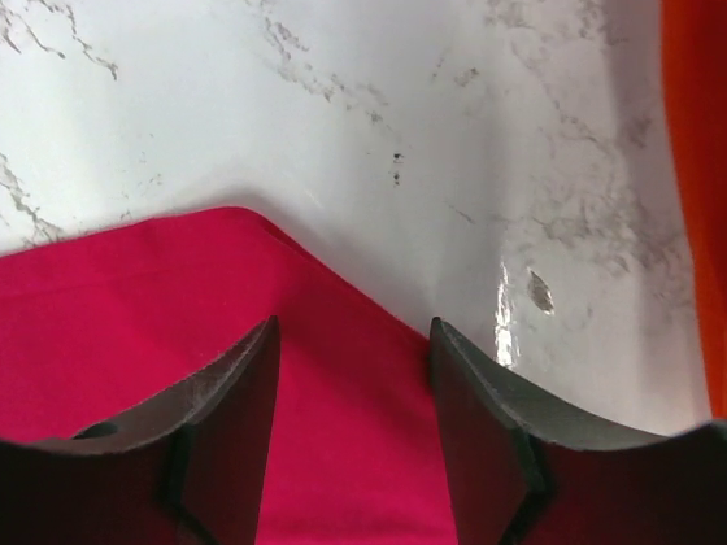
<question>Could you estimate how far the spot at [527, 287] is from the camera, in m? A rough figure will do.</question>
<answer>Its depth is about 0.15 metres.</answer>
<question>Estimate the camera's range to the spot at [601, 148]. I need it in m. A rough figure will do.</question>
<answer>It's about 0.14 metres away.</answer>
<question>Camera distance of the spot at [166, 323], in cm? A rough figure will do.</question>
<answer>Looks like 16 centimetres.</answer>
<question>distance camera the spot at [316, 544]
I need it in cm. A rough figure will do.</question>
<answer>Estimated at 18 centimetres.</answer>
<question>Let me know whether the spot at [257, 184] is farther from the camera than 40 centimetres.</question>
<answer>No</answer>
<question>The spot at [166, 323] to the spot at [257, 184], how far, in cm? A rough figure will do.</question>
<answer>Roughly 5 centimetres in a straight line.</answer>
